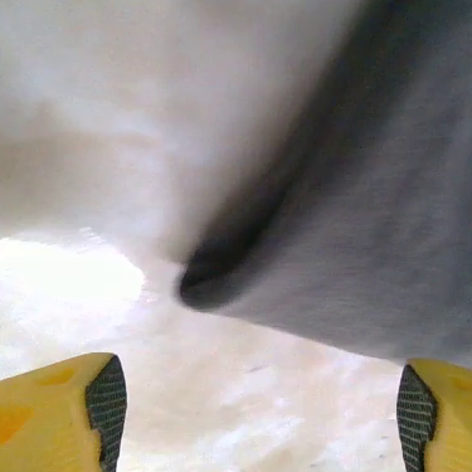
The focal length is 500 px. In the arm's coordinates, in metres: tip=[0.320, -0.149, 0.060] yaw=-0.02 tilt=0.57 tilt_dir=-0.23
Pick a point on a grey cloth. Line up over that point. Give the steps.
Grey cloth: pixel (468, 174)
Where the gripper would land: (164, 250)
Error right in the image ≈ 0.095 m
Error up in the image ≈ 0.003 m
Image right, in the arm's axes = (cos(yaw), sin(yaw)) = (cos(-0.02), sin(-0.02)) = (1.000, -0.020)
Image up, in the arm's axes = (-sin(yaw), cos(yaw)) = (0.020, 1.000)
Move = error right × image right + error up × image up = 0.095 × (1.000, -0.020) + 0.003 × (0.020, 1.000) = (0.095, 0.001) m
Target = tip + move = (0.320, -0.149) + (0.095, 0.001) = (0.415, -0.148) m
Length of the move = √(0.095² + 0.001²) = 0.095 m
Lined up already (within 0.02 m)? 0.095 ≥ 0.02, so no
